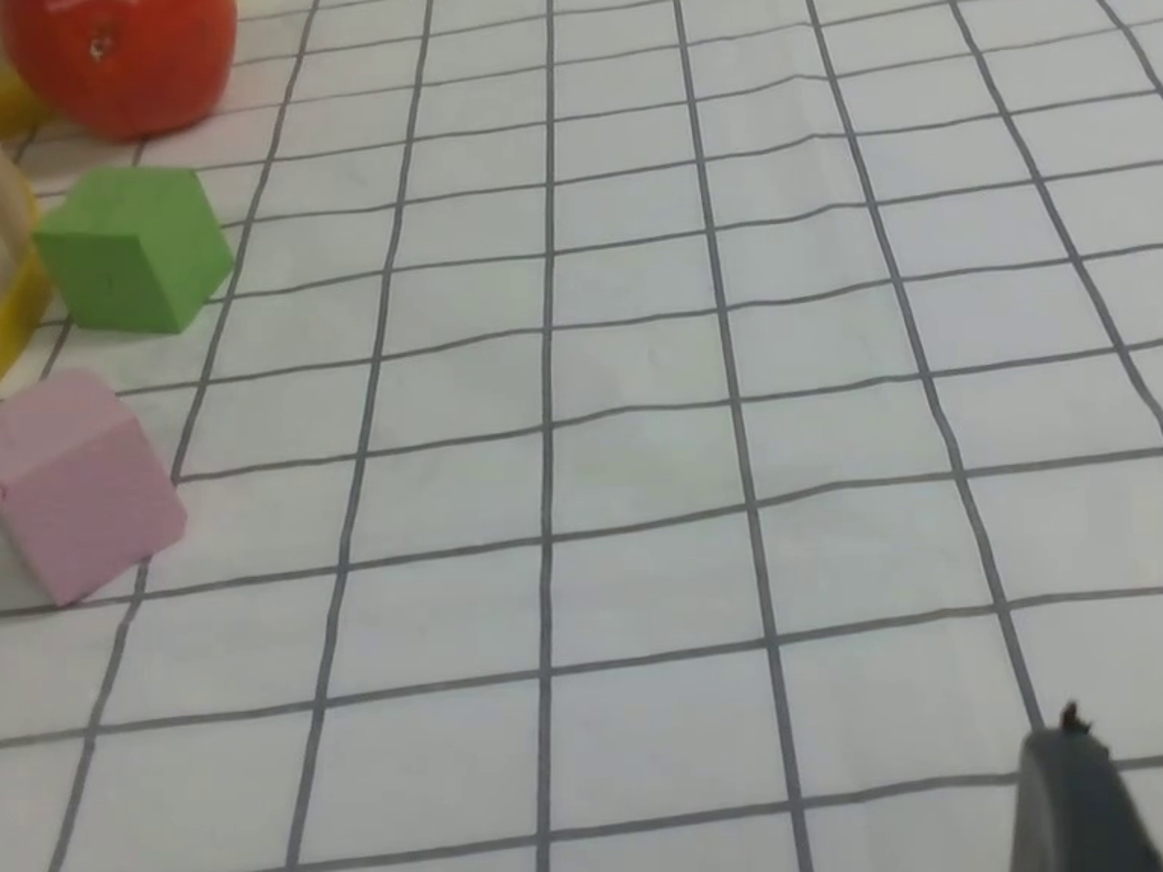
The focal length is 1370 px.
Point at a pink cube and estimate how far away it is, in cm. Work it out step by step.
Position in the image: (65, 471)
Opposite edges: (19, 393), (125, 568)
Apparent span = √((125 - 19)² + (568 - 393)²) = 205 px
Actual span ≈ 4.6 cm
Depth = focal length · actual span / apparent span = 1370 · 4.6 / 205 = 30.7 cm
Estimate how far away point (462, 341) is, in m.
0.373
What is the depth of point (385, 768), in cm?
27.3
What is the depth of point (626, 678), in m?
0.281
